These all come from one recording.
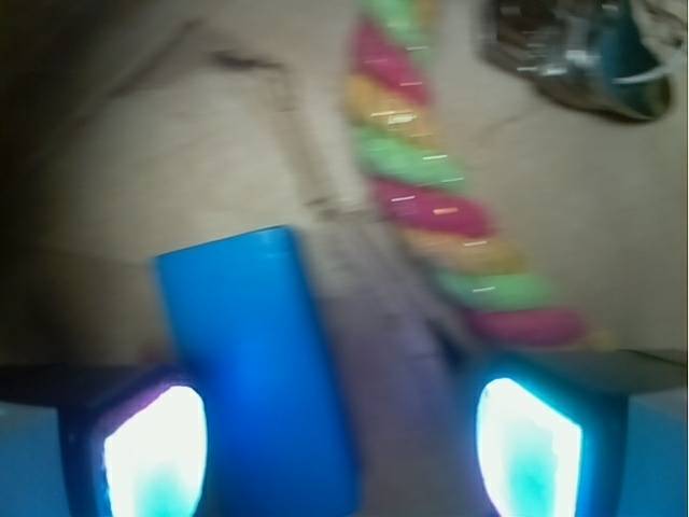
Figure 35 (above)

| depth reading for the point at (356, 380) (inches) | 3 |
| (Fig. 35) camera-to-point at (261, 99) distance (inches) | 3 |
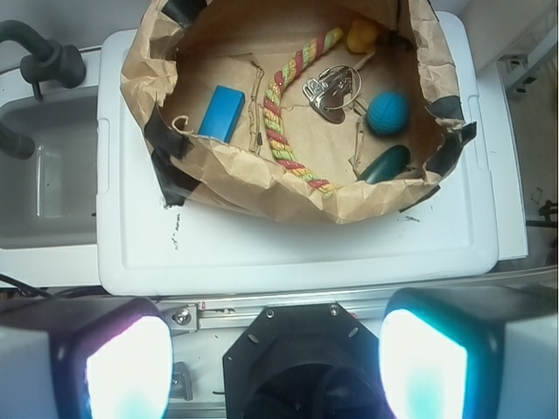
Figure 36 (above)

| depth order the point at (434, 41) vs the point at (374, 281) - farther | point at (374, 281) |
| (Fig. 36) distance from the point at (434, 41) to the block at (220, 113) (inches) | 7 |
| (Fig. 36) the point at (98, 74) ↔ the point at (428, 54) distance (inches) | 13 |
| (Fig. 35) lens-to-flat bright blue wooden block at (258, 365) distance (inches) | 3 |
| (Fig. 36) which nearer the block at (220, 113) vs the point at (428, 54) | point at (428, 54) |
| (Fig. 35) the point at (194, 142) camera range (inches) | 3 |
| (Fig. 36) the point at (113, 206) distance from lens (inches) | 11 |
